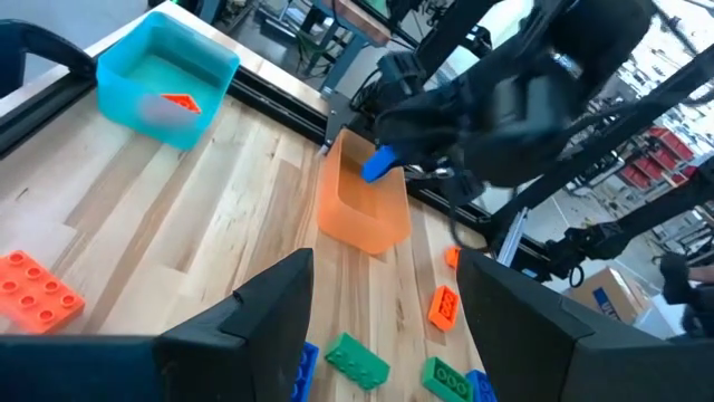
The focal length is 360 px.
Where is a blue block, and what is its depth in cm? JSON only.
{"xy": [308, 370], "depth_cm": 34.5}
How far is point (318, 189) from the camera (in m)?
0.566
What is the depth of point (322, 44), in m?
2.750
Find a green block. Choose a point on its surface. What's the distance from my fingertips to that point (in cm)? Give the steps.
Where the fingertips would meet: at (392, 267), depth: about 11.0 cm
Green block: at (360, 364), depth: about 37.3 cm
Forward = object depth - fingertip depth = 37.3 - 11.0 = 26.3 cm
Right of the fingertips: about -0.8 cm
Down from the fingertips: about 14.7 cm
Distance = sqrt(forward^2 + right^2 + down^2) = sqrt(26.3^2 + (-0.8)^2 + 14.7^2) = 30.1 cm
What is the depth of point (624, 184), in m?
5.277
